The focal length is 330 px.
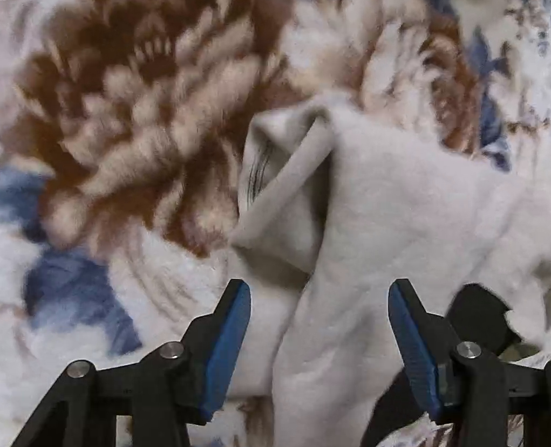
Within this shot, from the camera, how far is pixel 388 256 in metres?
0.135

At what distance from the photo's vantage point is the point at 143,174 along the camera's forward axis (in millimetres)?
131

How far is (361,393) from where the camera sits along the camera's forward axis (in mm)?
138

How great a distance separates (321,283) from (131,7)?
148 mm

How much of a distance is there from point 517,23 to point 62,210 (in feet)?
1.299

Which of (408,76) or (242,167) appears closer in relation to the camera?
(242,167)

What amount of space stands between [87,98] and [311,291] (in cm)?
12.5

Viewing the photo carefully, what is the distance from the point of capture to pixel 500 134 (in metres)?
0.218

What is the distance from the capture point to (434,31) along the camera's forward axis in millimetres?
182

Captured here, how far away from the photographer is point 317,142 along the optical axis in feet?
0.393

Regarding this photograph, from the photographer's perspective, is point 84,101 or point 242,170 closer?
point 84,101

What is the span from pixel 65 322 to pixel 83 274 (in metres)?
0.026

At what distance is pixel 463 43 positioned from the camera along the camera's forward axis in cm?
19.4

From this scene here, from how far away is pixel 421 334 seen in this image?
8.4 centimetres

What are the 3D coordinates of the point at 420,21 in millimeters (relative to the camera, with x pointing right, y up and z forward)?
(94, 135, 176)

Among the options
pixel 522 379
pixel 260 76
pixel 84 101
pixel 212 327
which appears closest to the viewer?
pixel 522 379

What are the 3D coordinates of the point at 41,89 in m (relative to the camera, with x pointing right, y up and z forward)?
(-0.102, 0.053, 0.107)

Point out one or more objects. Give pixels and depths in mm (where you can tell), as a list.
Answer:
- flowered blanket (109, 92): 120 mm
- small pale grey garment (385, 211)
